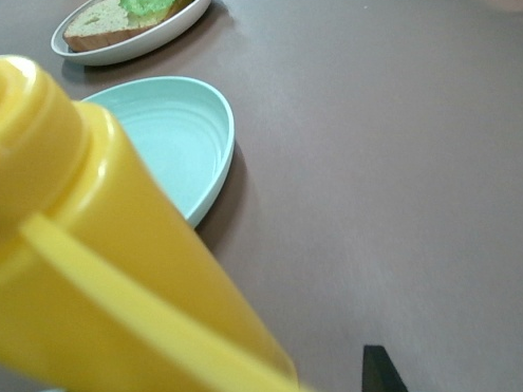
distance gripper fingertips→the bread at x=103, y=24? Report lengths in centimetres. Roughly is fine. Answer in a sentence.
The bread at x=103, y=24 is located 42cm from the end effector's fingertips.

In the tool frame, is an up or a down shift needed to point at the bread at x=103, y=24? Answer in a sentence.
In the gripper's own frame, the vertical direction toward the bread at x=103, y=24 is up.

